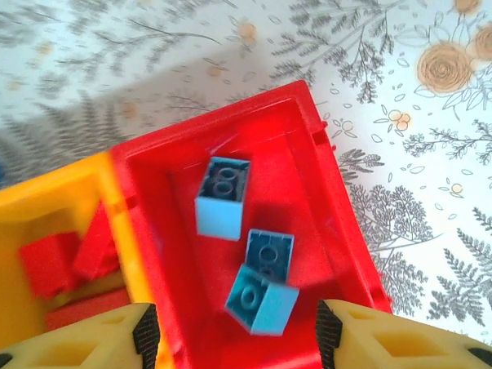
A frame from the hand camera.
(1) If a cover slid in from the right edge of the image, would the blue brick at (260, 303) be hidden before or after the square red plastic brick at (48, 256)?
Solution: before
(2) Supposing the image were spun a quarter turn four times, would the blue brick at (260, 303) lie to the right or left of the square red plastic brick at (48, 256)?
Solution: right
